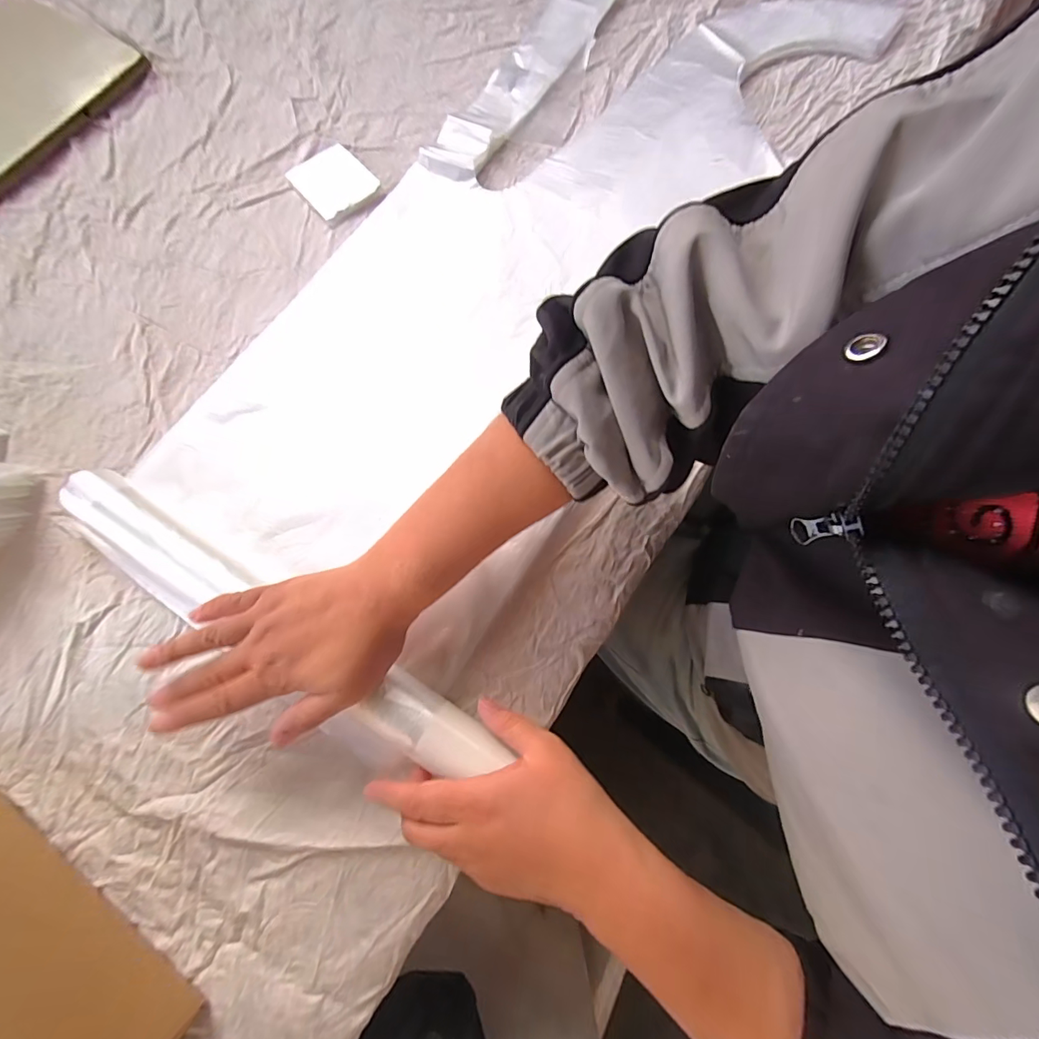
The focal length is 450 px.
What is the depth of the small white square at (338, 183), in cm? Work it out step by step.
Endpoints: (306, 201), (361, 162)
Actual size ≈ 6.5 cm
Apparent size = √((361 - 306)² + (201 - 162)²) = 67 px
Depth = focal length · actual size / apparent size = 450 · 6.5 / 67 = 43.7 cm
